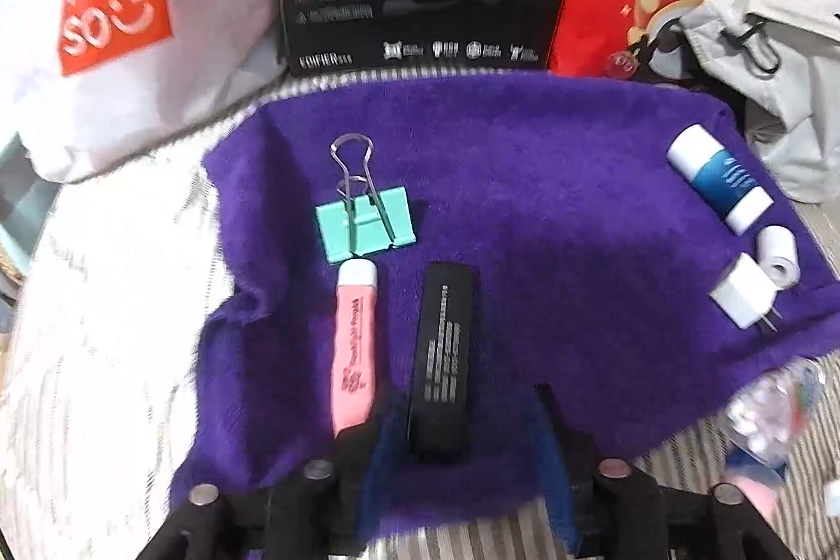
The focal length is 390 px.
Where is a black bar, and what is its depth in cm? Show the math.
Location: (443, 362)
Edge pixels: (413, 360), (472, 365)
Size in the image = sqrt((472 - 413)**2 + (365 - 360)**2) = 59 px
True size ~ 2.2 cm
Distance from the camera = focal length * true size / size in the image = 390 * 2.2 / 59 = 14.5 cm
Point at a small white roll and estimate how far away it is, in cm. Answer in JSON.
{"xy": [777, 249], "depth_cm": 18.4}
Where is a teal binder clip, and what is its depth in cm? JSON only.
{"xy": [366, 225], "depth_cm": 17.1}
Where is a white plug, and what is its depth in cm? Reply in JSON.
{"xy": [743, 294], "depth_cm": 16.8}
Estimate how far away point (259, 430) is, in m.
0.108
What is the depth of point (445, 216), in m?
0.194
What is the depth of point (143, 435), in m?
0.126
